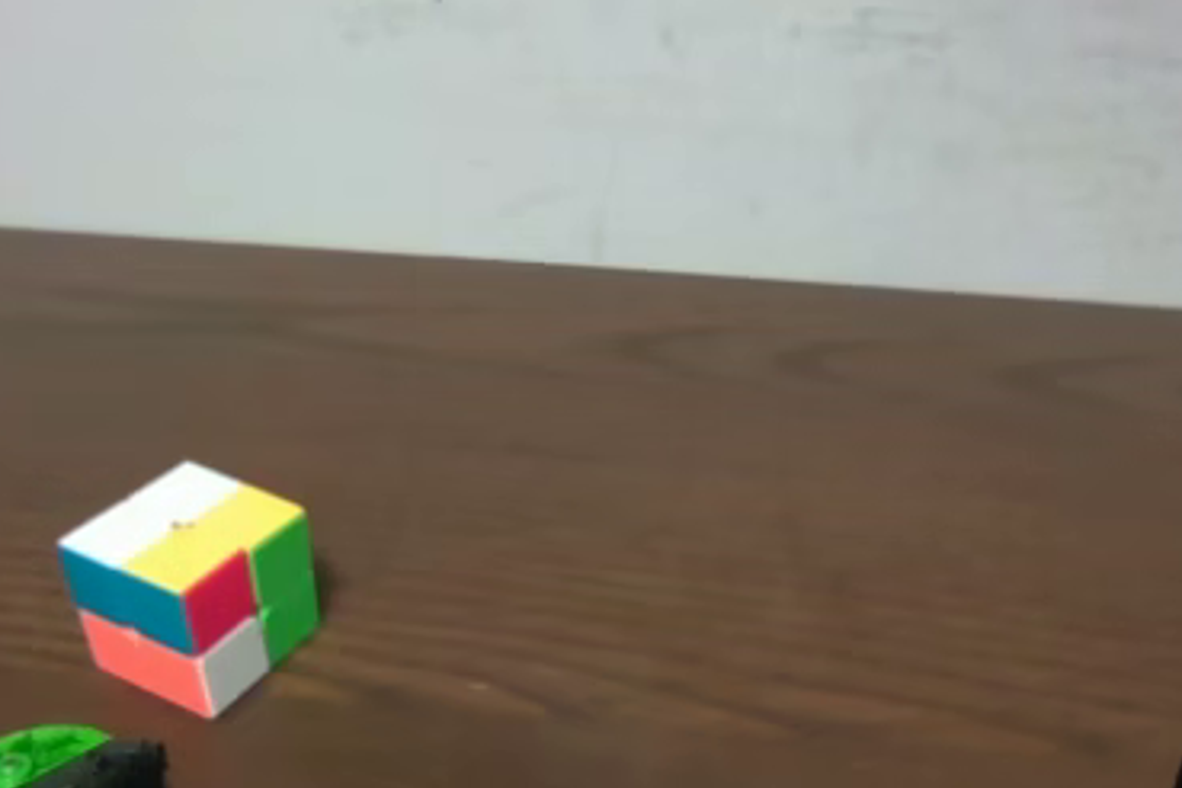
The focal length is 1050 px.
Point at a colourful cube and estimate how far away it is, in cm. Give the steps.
Position in the image: (187, 562)
Edges: (94, 654), (306, 521)
Span in pixels = √((306 − 94)² + (654 − 521)²) = 250 px
Real span ≈ 7.5 cm
Distance = focal length × real span ÷ span in pixels = 1050 × 7.5 ÷ 250 = 31.5 cm
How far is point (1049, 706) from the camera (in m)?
0.336
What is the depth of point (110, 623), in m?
0.305
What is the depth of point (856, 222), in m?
0.588
